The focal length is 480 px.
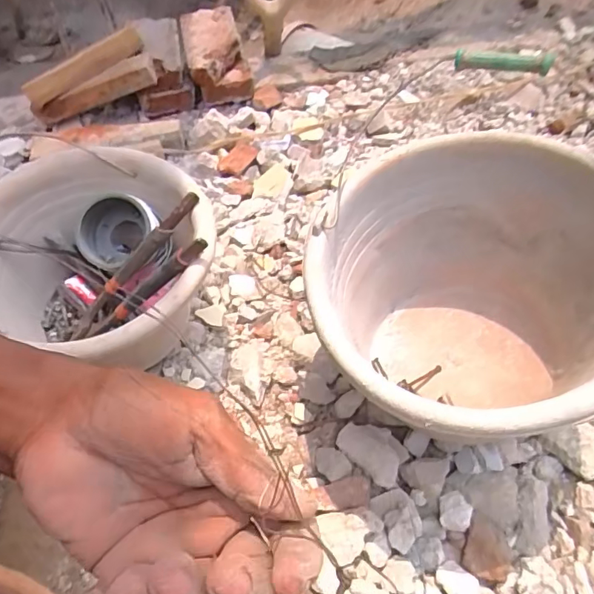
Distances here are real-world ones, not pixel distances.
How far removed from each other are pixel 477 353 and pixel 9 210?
0.526 m

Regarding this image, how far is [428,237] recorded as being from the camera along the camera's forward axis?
1.725ft

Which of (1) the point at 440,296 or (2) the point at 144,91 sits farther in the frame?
(2) the point at 144,91

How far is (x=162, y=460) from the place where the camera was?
0.666ft

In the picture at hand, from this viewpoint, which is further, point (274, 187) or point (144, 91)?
point (144, 91)

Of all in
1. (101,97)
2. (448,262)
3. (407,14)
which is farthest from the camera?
(407,14)

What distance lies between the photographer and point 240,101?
2.996 ft

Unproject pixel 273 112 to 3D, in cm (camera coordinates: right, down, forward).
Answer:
(-4.2, -33.5, 88.0)

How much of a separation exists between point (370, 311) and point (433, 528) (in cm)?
22.0

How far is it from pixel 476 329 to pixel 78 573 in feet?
1.510

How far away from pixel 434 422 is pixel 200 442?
0.169 m

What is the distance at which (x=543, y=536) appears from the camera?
1.431 ft

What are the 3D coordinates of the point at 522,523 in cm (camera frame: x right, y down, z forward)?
(20.6, 20.8, 44.4)

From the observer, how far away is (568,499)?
0.456 m

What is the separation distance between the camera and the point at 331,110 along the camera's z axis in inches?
33.97

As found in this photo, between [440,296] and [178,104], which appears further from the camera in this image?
[178,104]

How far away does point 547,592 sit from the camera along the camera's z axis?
1.278 feet

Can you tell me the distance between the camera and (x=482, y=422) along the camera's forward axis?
0.990 ft

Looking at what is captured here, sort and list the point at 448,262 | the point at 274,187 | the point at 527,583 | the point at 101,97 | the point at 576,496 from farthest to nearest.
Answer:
the point at 101,97 > the point at 274,187 > the point at 448,262 > the point at 576,496 > the point at 527,583

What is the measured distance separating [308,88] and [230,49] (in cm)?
15.8

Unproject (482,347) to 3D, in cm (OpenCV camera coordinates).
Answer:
(20.4, 5.6, 53.3)

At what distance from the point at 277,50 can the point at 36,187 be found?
685 mm

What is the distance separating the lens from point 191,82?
0.862m
